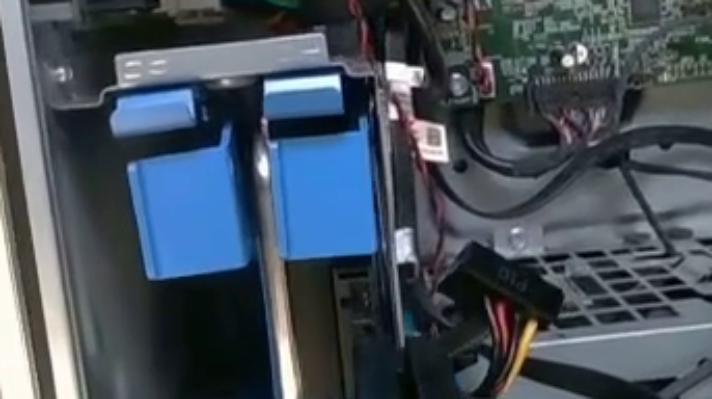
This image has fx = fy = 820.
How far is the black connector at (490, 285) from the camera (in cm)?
16.8
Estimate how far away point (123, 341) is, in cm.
20.5
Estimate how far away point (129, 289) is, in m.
0.211
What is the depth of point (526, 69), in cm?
30.5
